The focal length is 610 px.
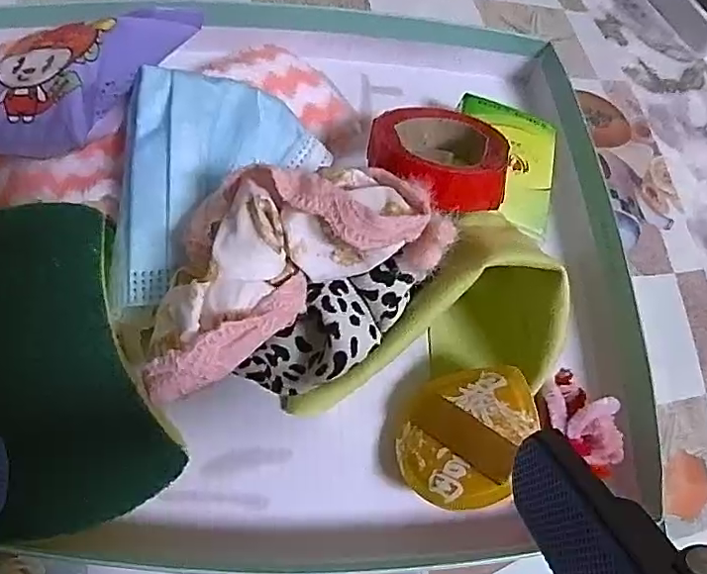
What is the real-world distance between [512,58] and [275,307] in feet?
0.684

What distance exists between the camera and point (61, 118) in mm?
160

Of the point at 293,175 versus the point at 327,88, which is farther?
the point at 327,88

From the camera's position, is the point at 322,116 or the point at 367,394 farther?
the point at 322,116

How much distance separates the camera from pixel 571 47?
12.95 inches

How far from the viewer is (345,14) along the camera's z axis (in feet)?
0.856

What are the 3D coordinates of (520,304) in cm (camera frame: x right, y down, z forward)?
(5.9, 0.7, 21.0)

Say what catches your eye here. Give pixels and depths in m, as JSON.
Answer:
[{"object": "teal-rimmed white tray", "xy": [601, 188], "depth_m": 0.249}]

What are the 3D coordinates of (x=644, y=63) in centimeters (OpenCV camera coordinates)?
(19.1, -13.7, 34.0)

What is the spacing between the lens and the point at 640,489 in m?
0.207

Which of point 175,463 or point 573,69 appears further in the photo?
point 573,69

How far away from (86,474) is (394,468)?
105mm

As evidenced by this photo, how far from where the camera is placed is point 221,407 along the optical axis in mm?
206

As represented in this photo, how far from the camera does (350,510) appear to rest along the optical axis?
20.1 cm

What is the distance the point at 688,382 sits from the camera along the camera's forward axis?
0.251 meters

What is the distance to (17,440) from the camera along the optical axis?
146mm

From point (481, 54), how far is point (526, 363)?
0.531 feet

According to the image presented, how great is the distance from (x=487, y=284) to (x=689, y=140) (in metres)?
0.202
